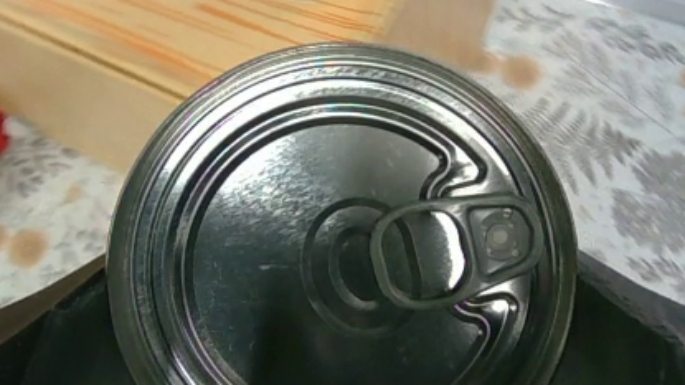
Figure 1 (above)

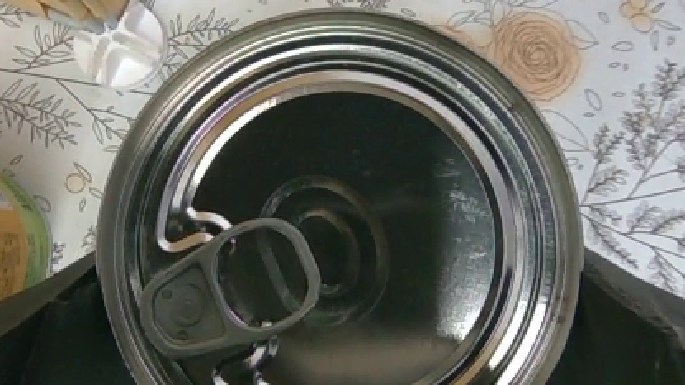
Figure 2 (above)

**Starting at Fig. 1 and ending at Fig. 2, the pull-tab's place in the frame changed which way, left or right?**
left

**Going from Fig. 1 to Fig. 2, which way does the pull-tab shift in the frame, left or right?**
left

